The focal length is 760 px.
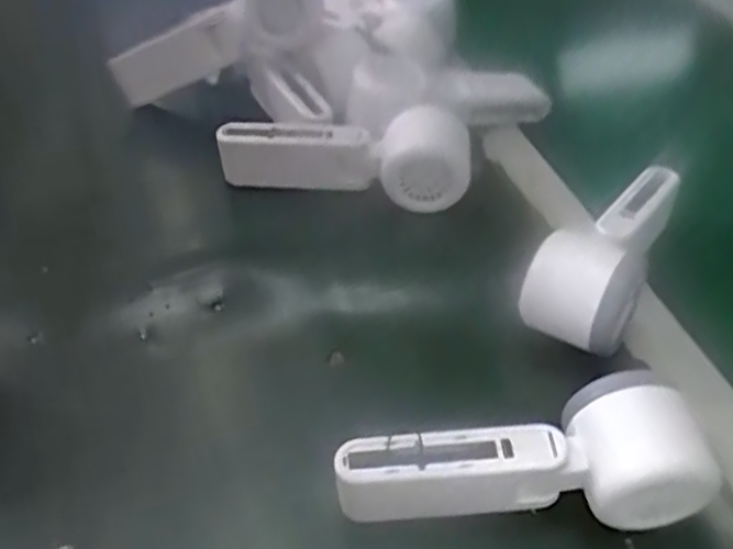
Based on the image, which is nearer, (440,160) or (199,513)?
(199,513)

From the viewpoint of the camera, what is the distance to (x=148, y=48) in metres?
0.59

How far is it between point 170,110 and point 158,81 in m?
0.10

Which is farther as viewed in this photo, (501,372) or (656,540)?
(501,372)

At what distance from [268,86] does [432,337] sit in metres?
0.28

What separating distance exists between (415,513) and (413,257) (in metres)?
0.19

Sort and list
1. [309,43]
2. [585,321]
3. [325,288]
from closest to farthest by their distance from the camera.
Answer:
[585,321], [325,288], [309,43]

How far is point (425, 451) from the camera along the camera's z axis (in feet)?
1.13

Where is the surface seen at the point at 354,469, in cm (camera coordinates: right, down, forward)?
(-0.5, 8.7, 34.3)

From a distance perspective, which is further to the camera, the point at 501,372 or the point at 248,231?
the point at 248,231

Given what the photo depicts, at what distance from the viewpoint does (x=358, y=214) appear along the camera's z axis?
507mm

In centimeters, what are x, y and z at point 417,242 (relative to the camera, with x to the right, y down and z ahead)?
(3.4, -2.2, 50.6)

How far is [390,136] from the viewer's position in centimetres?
50.4

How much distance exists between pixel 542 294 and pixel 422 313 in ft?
0.24

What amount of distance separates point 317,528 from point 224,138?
26.8 centimetres

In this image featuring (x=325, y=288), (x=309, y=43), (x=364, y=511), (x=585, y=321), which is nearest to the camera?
(x=364, y=511)

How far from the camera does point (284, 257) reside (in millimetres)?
480

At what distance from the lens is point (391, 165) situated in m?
0.49

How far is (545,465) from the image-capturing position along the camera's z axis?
33.8 cm

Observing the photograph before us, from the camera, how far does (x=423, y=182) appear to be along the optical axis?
1.634ft

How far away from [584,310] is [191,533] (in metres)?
0.23

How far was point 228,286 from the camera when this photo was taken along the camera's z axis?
1.496 ft

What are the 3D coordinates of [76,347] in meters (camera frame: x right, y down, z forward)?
(-0.163, 0.041, 0.430)
